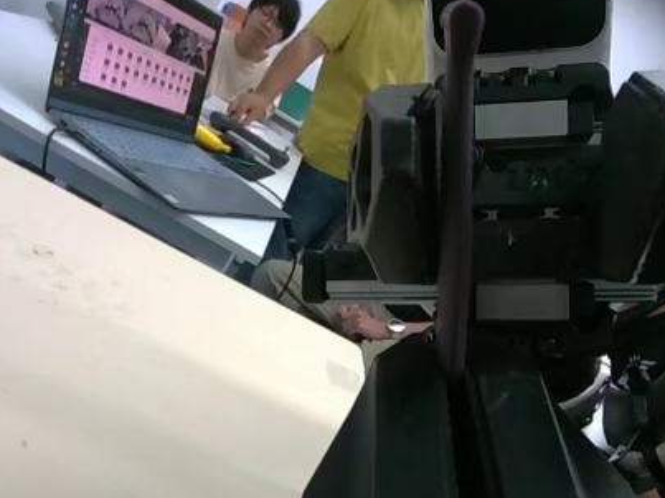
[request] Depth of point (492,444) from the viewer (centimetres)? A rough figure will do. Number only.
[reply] 6
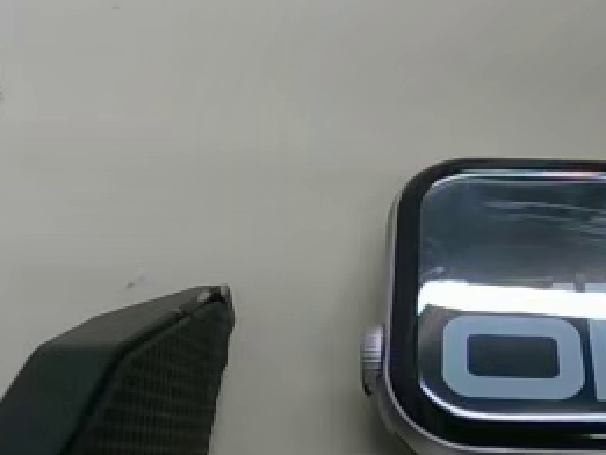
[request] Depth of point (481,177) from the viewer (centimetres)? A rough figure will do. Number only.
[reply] 10
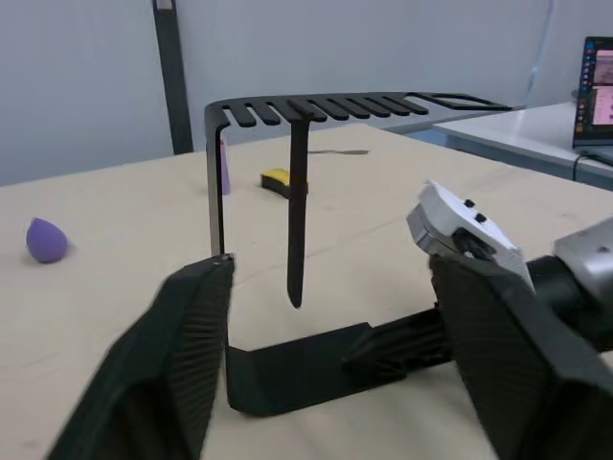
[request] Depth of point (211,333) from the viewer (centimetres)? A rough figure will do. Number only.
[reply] 8
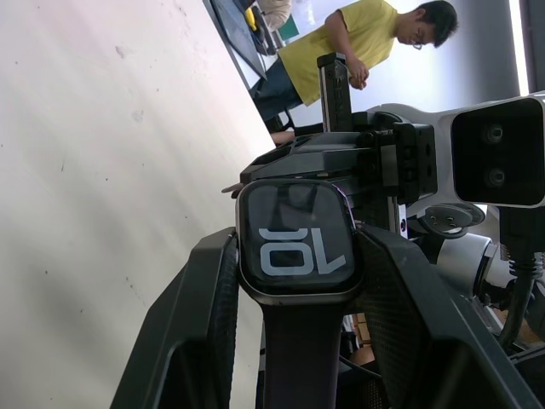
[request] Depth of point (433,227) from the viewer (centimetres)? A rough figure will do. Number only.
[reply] 31
